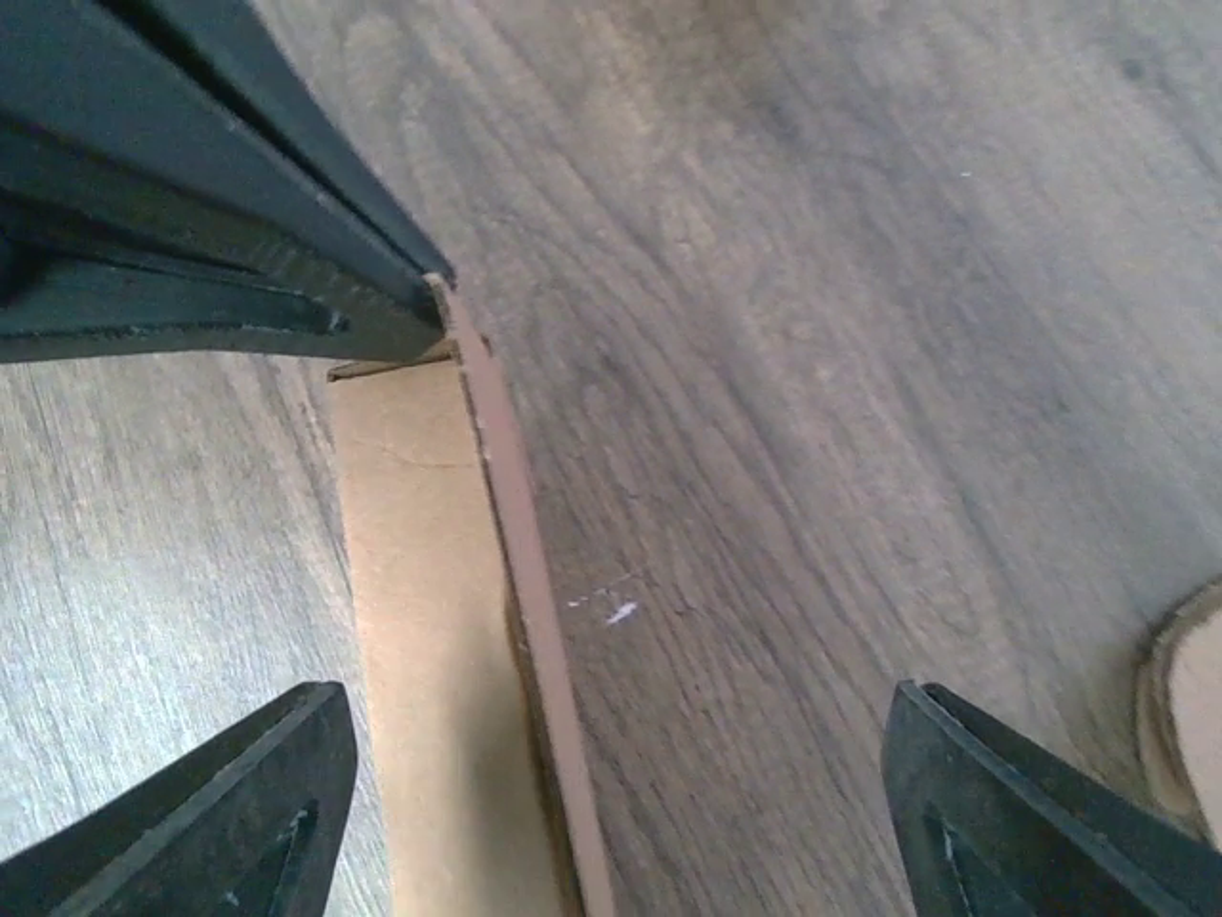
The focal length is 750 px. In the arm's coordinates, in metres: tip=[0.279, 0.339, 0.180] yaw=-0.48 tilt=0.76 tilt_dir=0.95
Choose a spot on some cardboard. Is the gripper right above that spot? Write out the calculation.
Cardboard: pixel (493, 831)
Spot straight below the gripper: (551, 711)
Gap right in the picture ~ -0.016 m
Gap up in the picture ~ -0.017 m
Picture right, in the arm's axes = (cos(yaw), sin(yaw)) = (cos(-0.48), sin(-0.48)) = (0.887, -0.462)
Picture up, in the arm's axes = (-sin(yaw), cos(yaw)) = (0.462, 0.887)
Move = gap right * picture right + gap up * picture up = -0.016 * (0.887, -0.462) + (-0.017) * (0.462, 0.887) = (-0.022, -0.008) m
Goal = tip + move = (0.279, 0.339) + (-0.022, -0.008) = (0.257, 0.331) m
Distance to move = sqrt((-0.022)**2 + (-0.008)**2) = 0.023 m
Lined up (within 0.02 m)? 0.023 >= 0.02, so no
